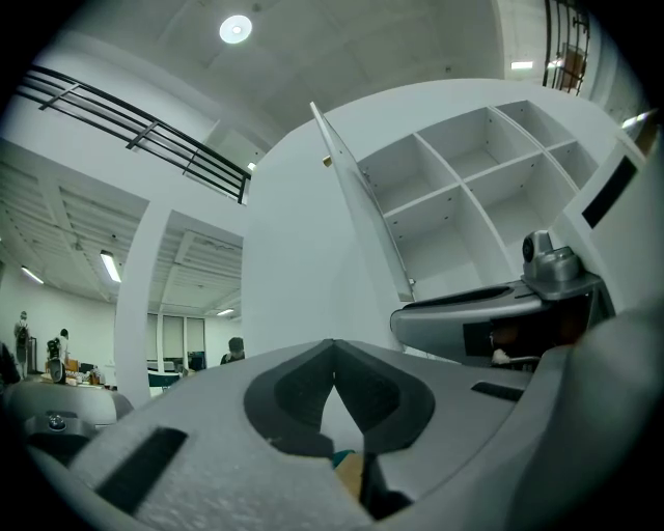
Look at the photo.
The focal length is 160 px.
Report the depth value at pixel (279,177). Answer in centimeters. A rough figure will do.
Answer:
146 centimeters
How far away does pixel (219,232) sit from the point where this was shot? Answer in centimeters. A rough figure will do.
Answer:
139 centimeters
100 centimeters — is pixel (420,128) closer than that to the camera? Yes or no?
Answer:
Yes
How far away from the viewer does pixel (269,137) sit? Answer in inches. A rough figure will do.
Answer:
109 inches
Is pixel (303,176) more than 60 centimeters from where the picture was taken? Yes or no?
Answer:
Yes
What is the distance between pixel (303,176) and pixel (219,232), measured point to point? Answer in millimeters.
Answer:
1017 millimeters
